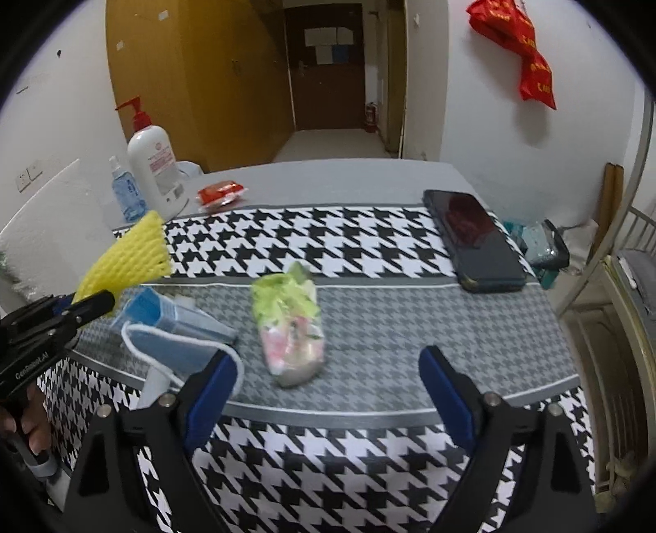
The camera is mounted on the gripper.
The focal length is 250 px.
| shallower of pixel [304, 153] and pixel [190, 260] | pixel [190, 260] |
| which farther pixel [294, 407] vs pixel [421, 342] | pixel [421, 342] |
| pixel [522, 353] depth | 15.0 centimeters |
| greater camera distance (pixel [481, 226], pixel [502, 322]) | pixel [481, 226] |
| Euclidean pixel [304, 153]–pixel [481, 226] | 268.5 centimeters |
